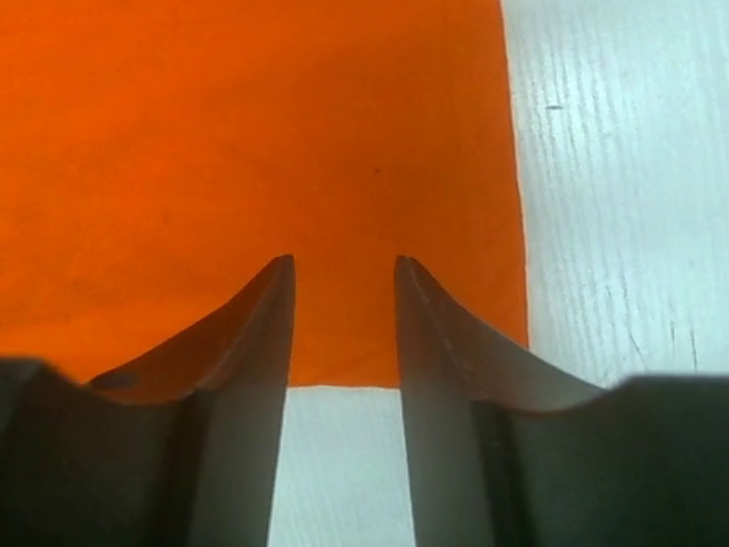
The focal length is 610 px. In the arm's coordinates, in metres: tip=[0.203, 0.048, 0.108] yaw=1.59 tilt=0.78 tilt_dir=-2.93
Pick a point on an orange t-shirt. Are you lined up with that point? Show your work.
Orange t-shirt: pixel (166, 47)
Where the gripper would land, going straight down: (389, 205)
Gap right in the image ≈ -0.092 m
Gap up in the image ≈ 0.064 m
Image right, in the arm's axes = (cos(yaw), sin(yaw)) = (cos(1.59), sin(1.59)) = (-0.019, 1.000)
Image up, in the arm's axes = (-sin(yaw), cos(yaw)) = (-1.000, -0.019)
Move = gap right · image right + gap up · image up = -0.092 · (-0.019, 1.000) + 0.064 · (-1.000, -0.019) = (-0.062, -0.093) m
Goal = tip + move = (0.203, 0.048) + (-0.062, -0.093) = (0.141, -0.045) m
Length of the move = √((-0.062)² + (-0.093)²) = 0.112 m
Lined up (within 0.02 m)? 0.112 ≥ 0.02, so no
